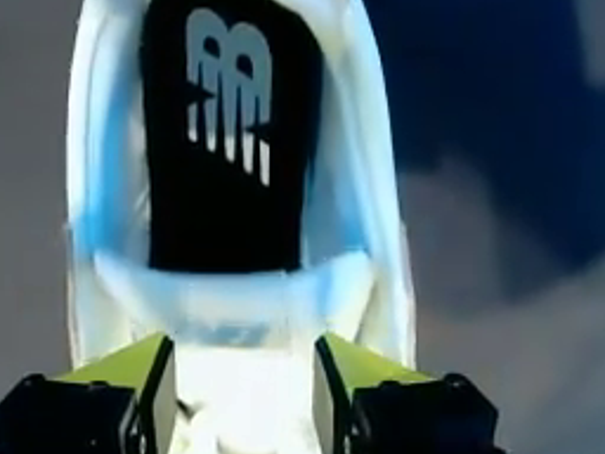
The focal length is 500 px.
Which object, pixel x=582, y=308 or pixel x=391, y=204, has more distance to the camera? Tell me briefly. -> I think pixel x=582, y=308.
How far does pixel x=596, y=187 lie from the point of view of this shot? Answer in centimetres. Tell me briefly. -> Depth: 22.5 cm.
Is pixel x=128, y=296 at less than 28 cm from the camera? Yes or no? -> yes
